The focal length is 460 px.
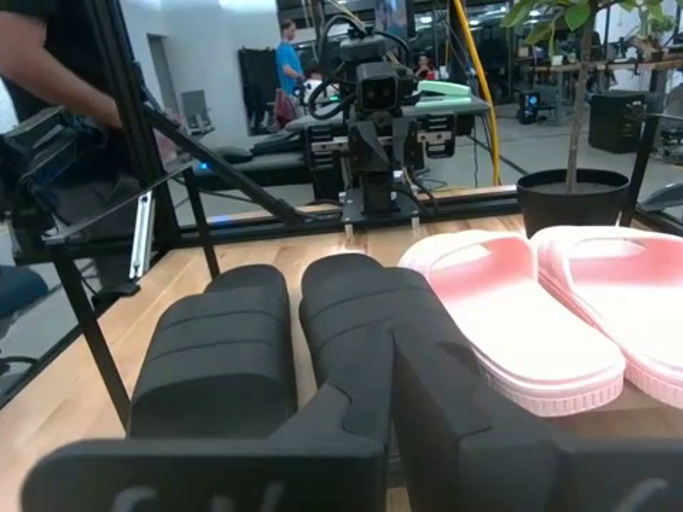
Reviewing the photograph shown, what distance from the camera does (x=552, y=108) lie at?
5.002 m

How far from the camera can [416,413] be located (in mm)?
80

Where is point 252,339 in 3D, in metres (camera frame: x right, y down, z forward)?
(-0.054, 0.051, 0.284)

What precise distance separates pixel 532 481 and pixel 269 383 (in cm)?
23.7

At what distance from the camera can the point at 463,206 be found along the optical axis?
766 millimetres

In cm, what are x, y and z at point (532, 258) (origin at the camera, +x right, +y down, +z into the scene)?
(15.2, 0.2, 36.3)

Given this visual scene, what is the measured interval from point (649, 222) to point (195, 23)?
502.6cm

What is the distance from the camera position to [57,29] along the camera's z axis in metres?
0.810

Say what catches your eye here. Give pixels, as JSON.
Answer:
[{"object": "slides", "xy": [369, 327]}, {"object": "table", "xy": [224, 252]}]

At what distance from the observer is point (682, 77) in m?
3.851

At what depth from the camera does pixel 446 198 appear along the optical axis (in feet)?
2.665

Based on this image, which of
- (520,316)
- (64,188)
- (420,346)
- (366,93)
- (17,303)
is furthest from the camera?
(17,303)

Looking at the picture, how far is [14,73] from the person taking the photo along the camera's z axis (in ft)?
2.631

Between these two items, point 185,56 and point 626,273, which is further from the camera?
point 185,56

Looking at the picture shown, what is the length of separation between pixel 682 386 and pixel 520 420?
24.1cm

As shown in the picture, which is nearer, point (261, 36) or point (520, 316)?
point (520, 316)

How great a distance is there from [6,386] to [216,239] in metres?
0.401

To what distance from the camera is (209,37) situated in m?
4.720
